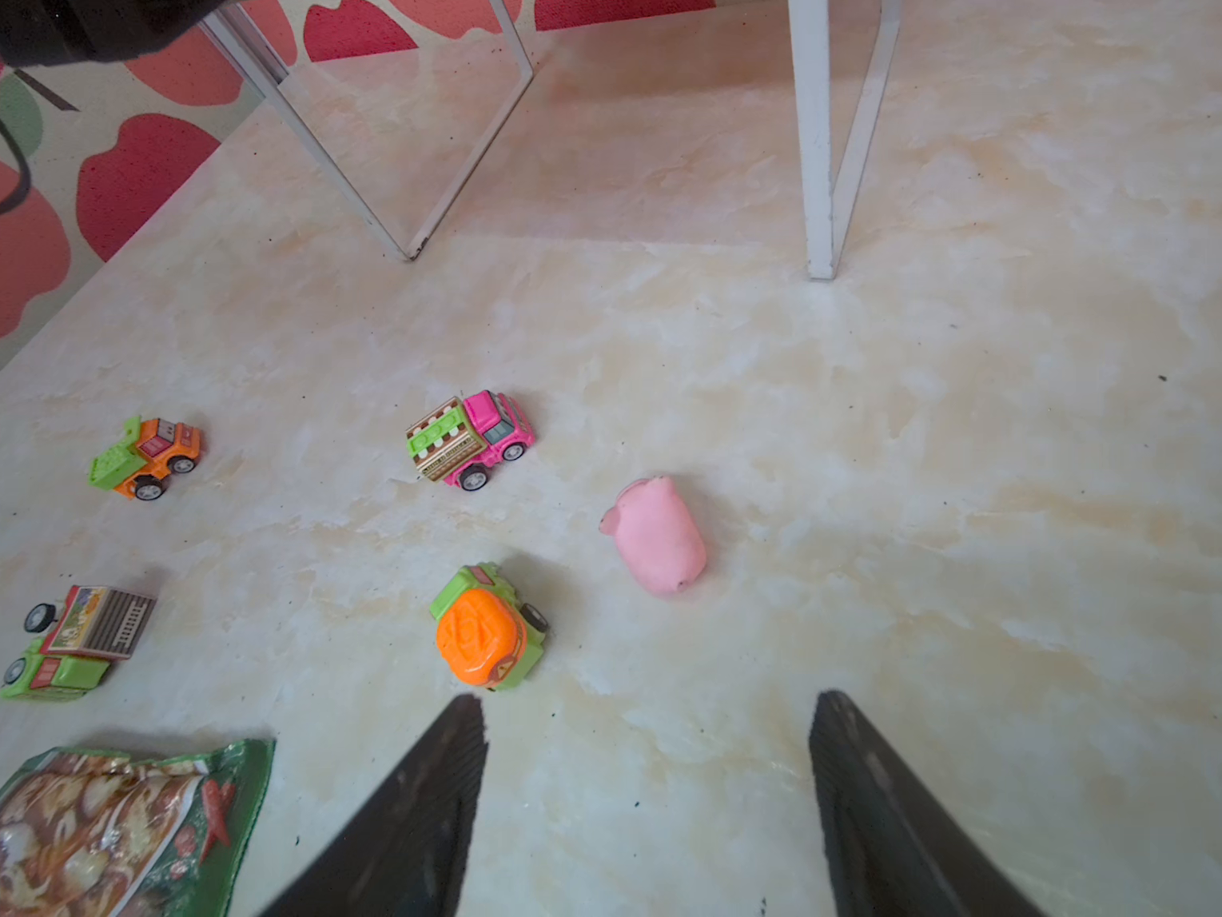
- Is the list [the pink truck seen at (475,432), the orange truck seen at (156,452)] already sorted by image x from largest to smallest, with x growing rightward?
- yes
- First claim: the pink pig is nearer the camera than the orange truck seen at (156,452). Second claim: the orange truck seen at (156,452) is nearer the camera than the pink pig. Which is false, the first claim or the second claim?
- the second claim
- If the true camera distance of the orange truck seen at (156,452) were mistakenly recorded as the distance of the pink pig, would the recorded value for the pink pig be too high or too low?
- too high
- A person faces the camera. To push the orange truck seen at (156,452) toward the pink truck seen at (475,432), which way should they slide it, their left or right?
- left
